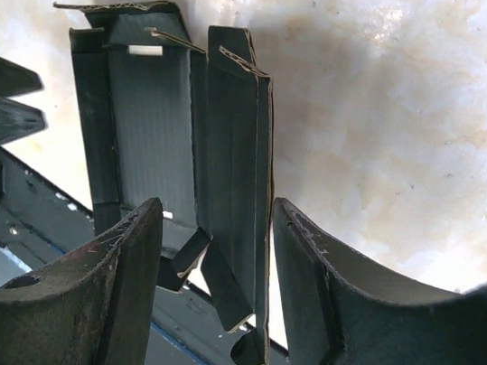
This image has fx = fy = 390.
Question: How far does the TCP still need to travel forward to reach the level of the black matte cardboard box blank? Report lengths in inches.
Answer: Only counting the approach direction, the black matte cardboard box blank is forward of the fingertip plane by 4.6 inches.

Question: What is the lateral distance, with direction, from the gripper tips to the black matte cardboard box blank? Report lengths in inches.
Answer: Relative to the jaws, the side-to-side position of the black matte cardboard box blank is 1.2 inches to the left.

